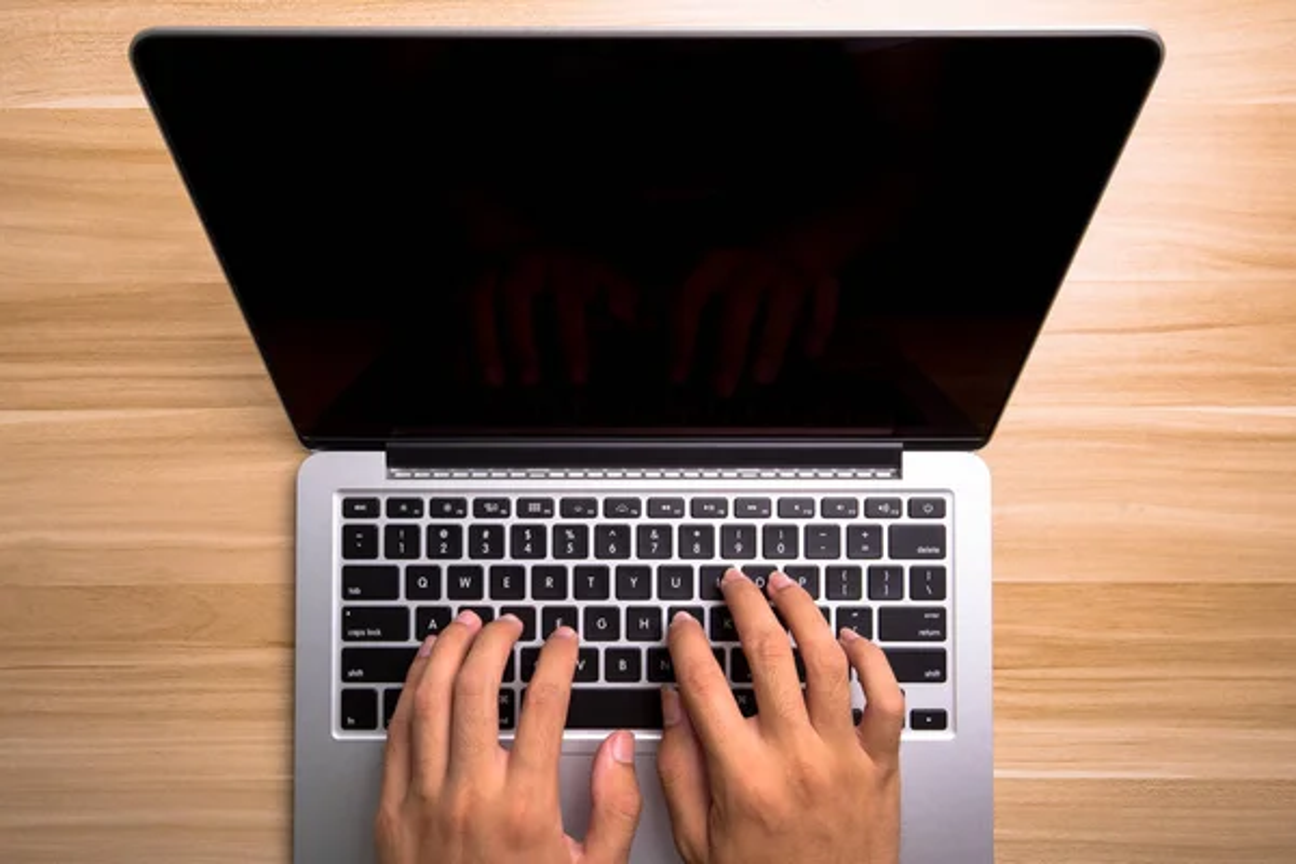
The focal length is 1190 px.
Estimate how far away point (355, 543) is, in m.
0.537
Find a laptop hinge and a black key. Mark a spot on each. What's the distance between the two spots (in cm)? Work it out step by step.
Laptop hinge: pixel (642, 461), depth ≈ 53.7 cm
Black key: pixel (614, 709), depth ≈ 53.0 cm
Gap across the image ≈ 11.1 cm
Depth gap = 53.7 − 53.0 = 0.7 cm
Distance = √(gap across the image² + depth gap²) = √(11.1² + 0.7²) = 11.1 cm
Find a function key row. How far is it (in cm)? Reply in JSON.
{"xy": [636, 506], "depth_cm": 53.5}
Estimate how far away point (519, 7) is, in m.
0.533
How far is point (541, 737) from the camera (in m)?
0.512
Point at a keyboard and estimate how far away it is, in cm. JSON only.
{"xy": [633, 590], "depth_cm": 53.3}
